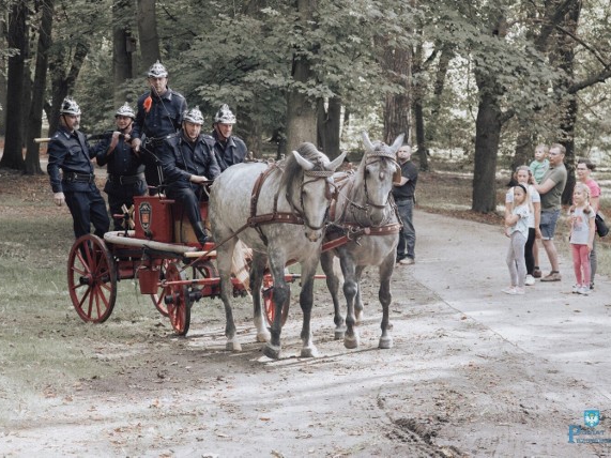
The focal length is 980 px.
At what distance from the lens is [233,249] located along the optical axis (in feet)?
34.9

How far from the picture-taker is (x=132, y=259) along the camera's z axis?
11636 millimetres

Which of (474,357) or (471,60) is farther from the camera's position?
(471,60)

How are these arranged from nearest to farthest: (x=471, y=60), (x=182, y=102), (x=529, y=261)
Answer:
(x=182, y=102) → (x=529, y=261) → (x=471, y=60)

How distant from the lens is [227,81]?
17.5 meters

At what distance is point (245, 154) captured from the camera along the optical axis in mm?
11626

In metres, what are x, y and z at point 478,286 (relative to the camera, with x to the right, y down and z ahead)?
(2.54, 0.84, 14.43)

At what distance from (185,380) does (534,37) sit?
67.4 ft

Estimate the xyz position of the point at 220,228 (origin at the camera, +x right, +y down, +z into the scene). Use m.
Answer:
(-0.91, -0.01, 10.57)

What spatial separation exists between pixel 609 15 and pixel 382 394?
2551 centimetres

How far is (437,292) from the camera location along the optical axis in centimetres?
1396

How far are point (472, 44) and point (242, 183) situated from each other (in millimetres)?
10385

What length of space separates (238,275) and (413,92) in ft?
55.3

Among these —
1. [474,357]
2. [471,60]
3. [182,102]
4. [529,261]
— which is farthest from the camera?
[471,60]

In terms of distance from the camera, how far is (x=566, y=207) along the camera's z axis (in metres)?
31.0

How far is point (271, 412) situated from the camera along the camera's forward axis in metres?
7.81

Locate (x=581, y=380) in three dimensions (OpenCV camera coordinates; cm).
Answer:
(243, 133, 867)

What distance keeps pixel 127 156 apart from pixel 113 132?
1.18 feet

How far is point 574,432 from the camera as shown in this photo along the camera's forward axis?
23.0 ft

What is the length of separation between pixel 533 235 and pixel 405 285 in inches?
79.8

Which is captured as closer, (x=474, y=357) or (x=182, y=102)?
(x=474, y=357)

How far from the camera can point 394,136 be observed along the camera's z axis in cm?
2002
